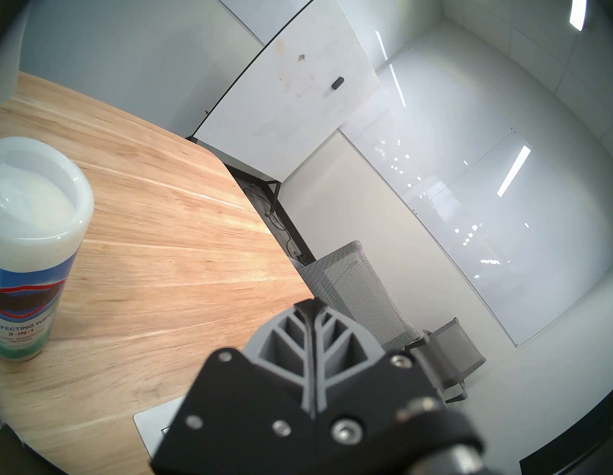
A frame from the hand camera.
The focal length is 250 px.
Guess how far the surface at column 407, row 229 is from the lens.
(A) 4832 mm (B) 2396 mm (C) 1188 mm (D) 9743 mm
(B) 2396 mm

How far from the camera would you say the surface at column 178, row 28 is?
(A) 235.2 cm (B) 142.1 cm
(B) 142.1 cm

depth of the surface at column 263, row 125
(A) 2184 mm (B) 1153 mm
(A) 2184 mm

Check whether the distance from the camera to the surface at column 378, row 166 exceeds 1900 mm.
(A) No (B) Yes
(B) Yes

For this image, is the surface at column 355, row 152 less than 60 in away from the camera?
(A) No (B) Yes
(A) No

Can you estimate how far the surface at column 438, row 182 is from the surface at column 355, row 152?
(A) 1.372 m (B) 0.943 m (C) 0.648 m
(B) 0.943 m

